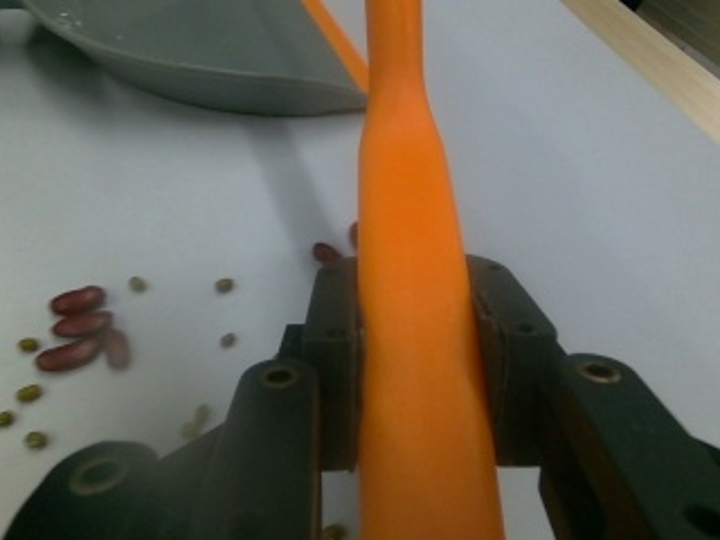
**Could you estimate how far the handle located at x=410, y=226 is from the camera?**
about 8.4 centimetres

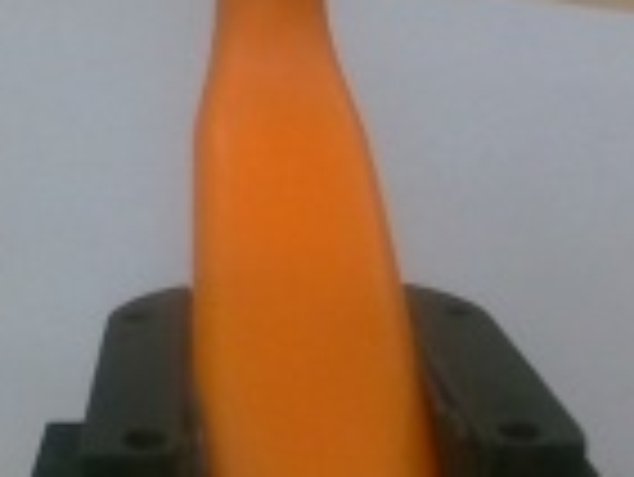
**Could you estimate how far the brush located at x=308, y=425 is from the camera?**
about 8.4 centimetres

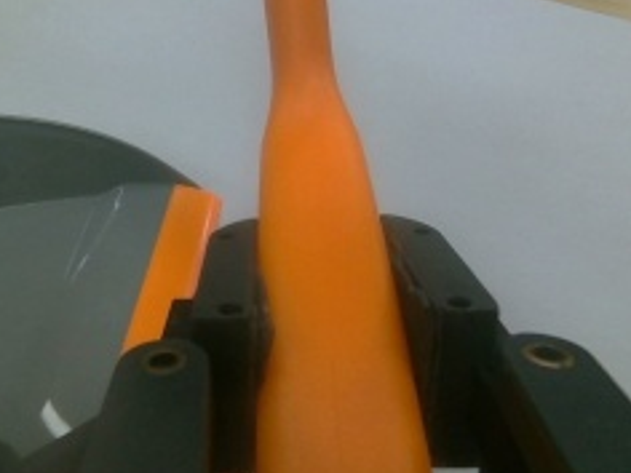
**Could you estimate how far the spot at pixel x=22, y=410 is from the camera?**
about 14.0 centimetres

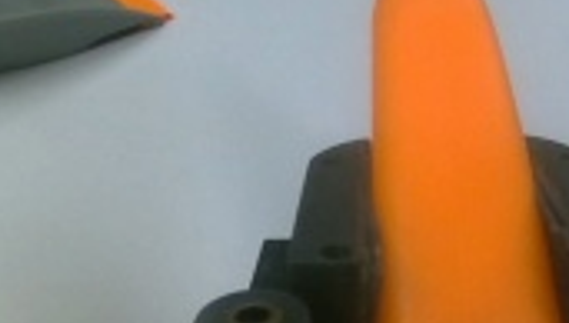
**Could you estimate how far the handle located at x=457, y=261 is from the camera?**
about 7.9 centimetres

